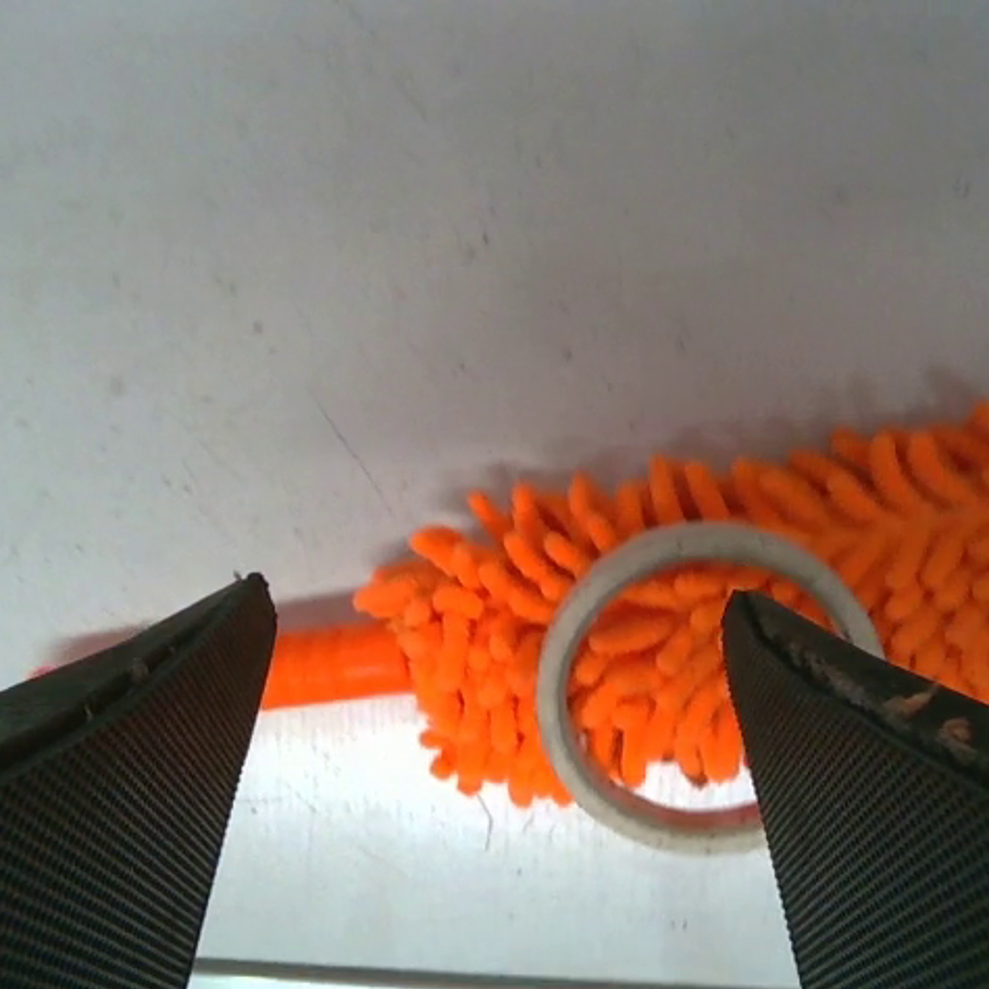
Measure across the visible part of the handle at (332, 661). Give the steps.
Real span: about 2.4 cm
Endpoints: (328, 624), (337, 701)
Span in pixels = sqrt((337 - 328)^2 + (701 - 624)^2) = 78 px
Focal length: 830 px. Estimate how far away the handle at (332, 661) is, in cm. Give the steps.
Distance = focal length * real span / span in pixels = 830 * 2.4 / 78 = 25.5 cm
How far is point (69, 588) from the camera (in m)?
0.289
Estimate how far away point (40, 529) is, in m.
0.290
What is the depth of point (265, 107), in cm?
26.9
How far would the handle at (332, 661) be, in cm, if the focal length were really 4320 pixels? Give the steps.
Distance = focal length * real span / span in pixels = 4320 * 2.4 / 78 = 132.9 cm
